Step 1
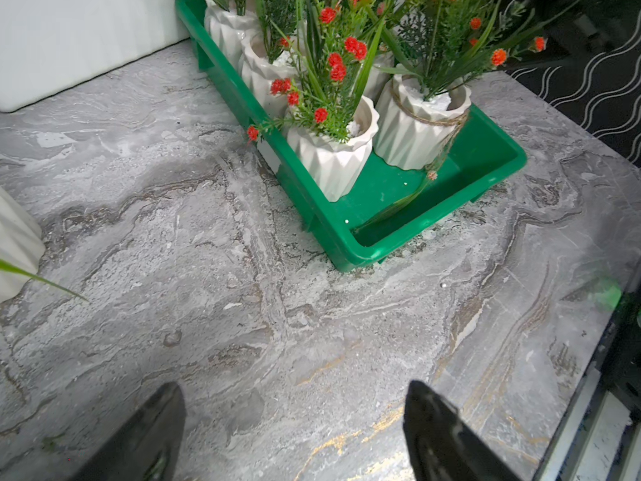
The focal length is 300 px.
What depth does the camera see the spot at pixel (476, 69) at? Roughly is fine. 288 millimetres.
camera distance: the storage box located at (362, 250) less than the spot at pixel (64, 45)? Yes.
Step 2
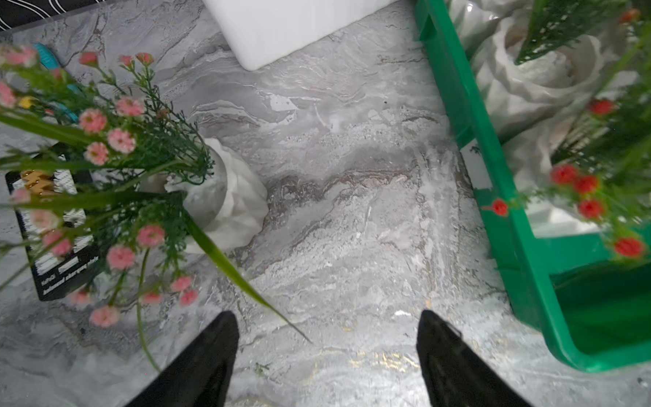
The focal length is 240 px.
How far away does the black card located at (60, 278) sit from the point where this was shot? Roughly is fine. 240 millimetres.
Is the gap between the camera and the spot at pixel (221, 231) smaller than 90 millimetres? No.
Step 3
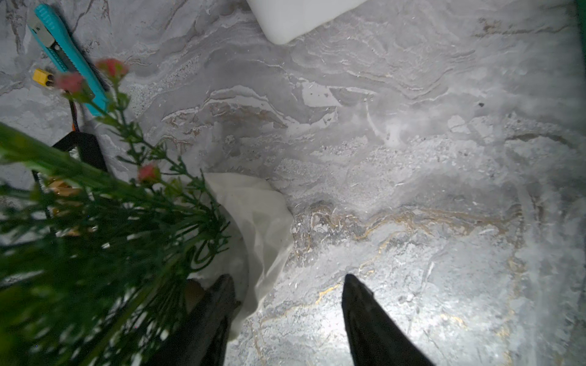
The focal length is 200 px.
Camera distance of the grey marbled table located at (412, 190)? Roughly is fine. 159 millimetres.
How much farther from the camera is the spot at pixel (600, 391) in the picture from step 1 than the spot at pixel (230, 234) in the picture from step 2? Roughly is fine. 98 millimetres.
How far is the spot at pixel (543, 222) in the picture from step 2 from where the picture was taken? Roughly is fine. 191 millimetres.
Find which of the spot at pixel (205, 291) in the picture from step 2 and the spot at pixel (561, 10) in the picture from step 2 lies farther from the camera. The spot at pixel (205, 291) in the picture from step 2.
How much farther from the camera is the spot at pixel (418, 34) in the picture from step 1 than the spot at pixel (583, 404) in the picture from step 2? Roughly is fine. 89 millimetres.
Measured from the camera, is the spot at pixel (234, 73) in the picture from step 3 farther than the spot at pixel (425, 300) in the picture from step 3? Yes.
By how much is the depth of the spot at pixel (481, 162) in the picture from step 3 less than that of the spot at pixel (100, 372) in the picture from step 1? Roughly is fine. 61 millimetres.
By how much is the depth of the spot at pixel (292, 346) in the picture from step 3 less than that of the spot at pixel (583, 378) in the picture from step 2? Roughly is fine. 43 millimetres.
